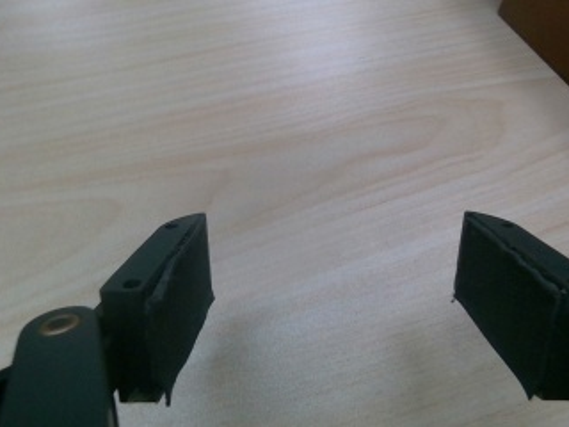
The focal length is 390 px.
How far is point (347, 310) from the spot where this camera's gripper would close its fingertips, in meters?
0.028

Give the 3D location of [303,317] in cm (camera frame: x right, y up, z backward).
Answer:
(0.6, -3.4, -12.5)

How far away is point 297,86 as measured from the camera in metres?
0.180

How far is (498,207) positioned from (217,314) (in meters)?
0.110

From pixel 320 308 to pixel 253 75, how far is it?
116 mm

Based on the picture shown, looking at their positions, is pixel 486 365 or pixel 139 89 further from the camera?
pixel 139 89

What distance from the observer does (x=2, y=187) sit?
0.505 feet

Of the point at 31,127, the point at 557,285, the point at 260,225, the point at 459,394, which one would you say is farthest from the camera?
the point at 31,127

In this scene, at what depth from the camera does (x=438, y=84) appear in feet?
0.585

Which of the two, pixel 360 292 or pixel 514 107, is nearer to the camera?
pixel 360 292

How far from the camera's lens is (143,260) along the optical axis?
75mm

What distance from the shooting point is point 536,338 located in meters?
0.068

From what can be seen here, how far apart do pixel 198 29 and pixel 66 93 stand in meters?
0.072

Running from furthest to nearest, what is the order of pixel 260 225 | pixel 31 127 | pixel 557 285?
1. pixel 31 127
2. pixel 260 225
3. pixel 557 285

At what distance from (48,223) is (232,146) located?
7.4 cm

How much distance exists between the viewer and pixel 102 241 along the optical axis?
141 mm

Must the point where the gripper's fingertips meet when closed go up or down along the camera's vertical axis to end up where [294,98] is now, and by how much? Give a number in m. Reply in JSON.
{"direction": "up", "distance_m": 0.060}

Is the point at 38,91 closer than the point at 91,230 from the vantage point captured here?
No

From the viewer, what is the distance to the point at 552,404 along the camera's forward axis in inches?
4.23

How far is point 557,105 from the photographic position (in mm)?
170

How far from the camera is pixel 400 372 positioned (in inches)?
4.53

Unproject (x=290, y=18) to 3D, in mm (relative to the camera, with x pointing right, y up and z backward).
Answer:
(3, 104, -206)

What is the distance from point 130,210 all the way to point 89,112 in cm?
5.8

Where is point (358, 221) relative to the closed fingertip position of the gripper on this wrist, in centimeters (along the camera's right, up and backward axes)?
(1.4, 0.5, -2.9)

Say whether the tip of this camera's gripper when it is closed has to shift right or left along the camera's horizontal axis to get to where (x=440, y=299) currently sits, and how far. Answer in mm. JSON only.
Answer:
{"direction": "right", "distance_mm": 38}

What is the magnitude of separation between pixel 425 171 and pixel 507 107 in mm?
56

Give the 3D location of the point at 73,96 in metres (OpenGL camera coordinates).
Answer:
(-0.096, 0.053, -0.179)
